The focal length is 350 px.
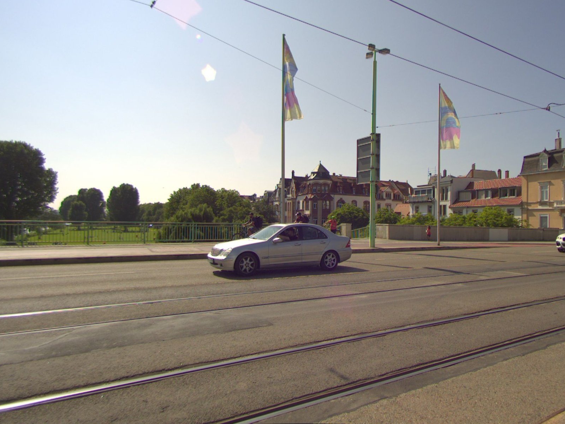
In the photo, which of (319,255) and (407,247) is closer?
(319,255)

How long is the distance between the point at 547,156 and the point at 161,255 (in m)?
49.0

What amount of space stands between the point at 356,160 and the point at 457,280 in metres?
13.4

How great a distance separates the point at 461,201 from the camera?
54.8 meters

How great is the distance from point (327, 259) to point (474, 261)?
17.6 feet

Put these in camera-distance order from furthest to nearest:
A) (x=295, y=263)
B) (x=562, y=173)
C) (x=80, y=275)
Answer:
(x=562, y=173)
(x=295, y=263)
(x=80, y=275)

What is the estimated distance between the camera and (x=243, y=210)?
6770 centimetres

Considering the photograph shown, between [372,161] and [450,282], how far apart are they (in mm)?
12089

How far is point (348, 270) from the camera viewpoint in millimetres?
9347

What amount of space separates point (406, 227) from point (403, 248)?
7860mm

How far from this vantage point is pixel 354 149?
67.5ft

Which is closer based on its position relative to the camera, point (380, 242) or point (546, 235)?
point (380, 242)

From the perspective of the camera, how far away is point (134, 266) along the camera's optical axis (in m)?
10.7

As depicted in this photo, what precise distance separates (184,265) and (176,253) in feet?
9.12

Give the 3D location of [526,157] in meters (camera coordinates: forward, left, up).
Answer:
(45.25, -33.17, 7.07)

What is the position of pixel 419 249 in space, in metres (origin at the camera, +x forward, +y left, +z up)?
(18.25, -7.38, -1.94)

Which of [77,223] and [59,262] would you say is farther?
[77,223]

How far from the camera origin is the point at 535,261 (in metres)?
12.2

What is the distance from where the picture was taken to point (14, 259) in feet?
38.0

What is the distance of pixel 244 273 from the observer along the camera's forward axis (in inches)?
371

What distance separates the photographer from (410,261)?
12341mm

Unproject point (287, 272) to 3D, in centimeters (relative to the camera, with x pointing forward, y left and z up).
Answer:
(962, -15, -162)

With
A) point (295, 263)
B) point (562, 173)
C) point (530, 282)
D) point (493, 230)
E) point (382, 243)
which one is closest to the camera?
point (530, 282)
